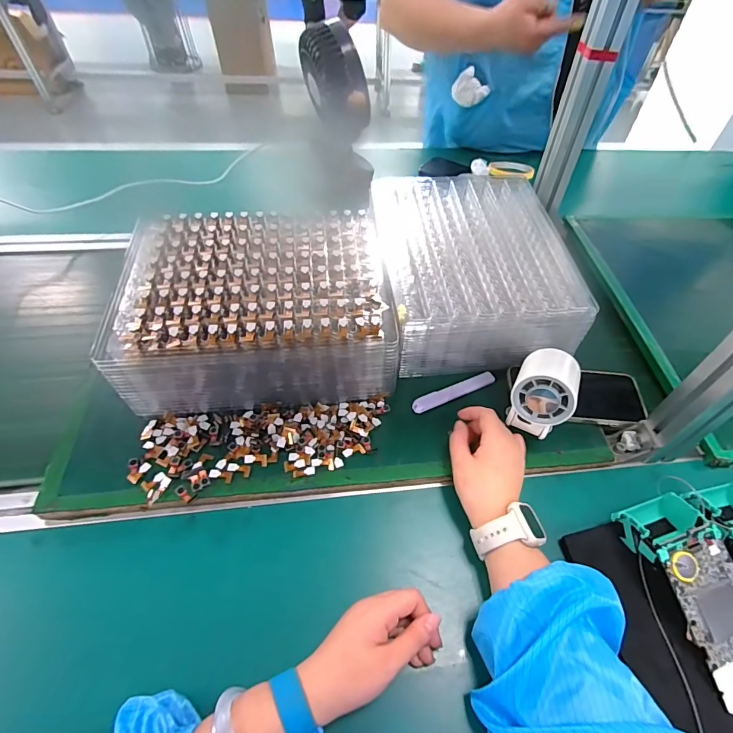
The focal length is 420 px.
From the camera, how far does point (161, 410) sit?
47.5 cm

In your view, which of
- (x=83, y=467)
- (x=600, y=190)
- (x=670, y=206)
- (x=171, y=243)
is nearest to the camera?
(x=83, y=467)

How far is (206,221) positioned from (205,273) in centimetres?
10.0

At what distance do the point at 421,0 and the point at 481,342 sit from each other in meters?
0.68

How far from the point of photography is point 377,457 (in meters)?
0.44

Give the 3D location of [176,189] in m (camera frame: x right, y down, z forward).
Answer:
(-0.338, -0.315, 0.814)

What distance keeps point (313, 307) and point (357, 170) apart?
1.623 ft

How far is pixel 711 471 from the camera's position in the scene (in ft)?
1.45

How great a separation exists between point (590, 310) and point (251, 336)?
37.8 cm

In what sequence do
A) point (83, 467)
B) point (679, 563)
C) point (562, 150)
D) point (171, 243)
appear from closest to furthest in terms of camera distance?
point (679, 563) → point (83, 467) → point (171, 243) → point (562, 150)

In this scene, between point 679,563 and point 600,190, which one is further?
point 600,190

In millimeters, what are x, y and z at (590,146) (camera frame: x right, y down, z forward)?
(521, -504, 969)

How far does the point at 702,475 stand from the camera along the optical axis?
44.0 centimetres

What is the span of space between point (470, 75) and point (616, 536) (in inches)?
34.05

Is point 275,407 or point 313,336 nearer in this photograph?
point 313,336

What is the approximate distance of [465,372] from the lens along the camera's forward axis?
0.52 metres

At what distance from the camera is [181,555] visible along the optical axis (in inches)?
17.38

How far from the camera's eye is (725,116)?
59.78 inches

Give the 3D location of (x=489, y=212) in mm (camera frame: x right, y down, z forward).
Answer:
(173, -210, 585)

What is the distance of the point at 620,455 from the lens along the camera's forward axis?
1.481ft

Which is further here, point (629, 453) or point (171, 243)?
point (171, 243)

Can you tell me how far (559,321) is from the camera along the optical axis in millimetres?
483

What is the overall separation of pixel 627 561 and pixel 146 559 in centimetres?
48.7
